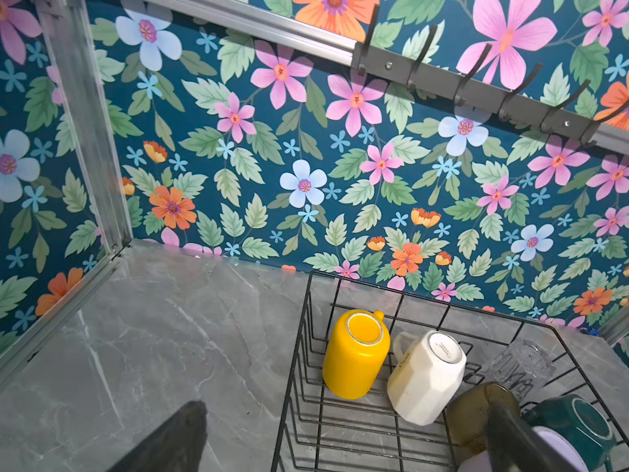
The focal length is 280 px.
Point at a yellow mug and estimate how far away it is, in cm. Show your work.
Position in the image: (357, 349)
Edges: (342, 398), (369, 312)
Apparent size = sqrt((369 - 342)^2 + (398 - 312)^2) = 90 px
True size: about 12.0 cm
Depth = focal length * true size / apparent size = 280 * 12.0 / 90 = 37.3 cm
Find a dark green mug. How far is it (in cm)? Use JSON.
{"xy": [565, 414], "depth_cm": 34.5}
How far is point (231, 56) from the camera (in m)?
0.425
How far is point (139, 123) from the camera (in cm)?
47.8
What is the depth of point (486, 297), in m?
0.699
